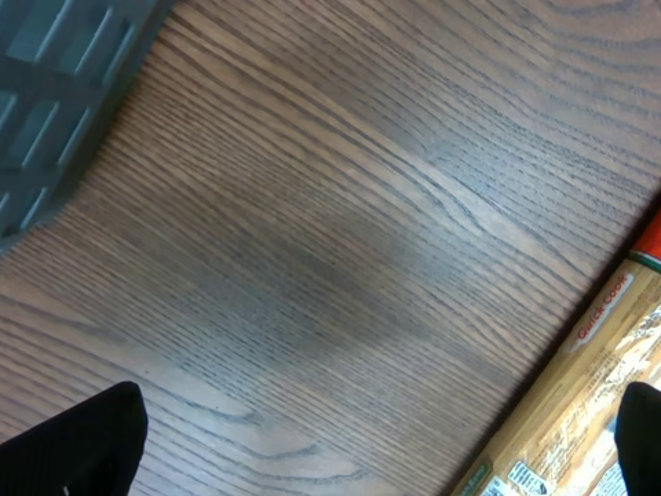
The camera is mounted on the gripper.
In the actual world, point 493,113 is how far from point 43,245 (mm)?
237 millimeters
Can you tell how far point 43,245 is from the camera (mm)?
240 millimeters
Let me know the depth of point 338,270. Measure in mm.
235 millimeters
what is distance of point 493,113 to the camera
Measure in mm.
219 millimeters
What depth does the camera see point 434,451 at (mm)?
247 millimeters
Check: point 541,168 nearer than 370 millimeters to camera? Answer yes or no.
Yes
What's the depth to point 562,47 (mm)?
213 millimeters
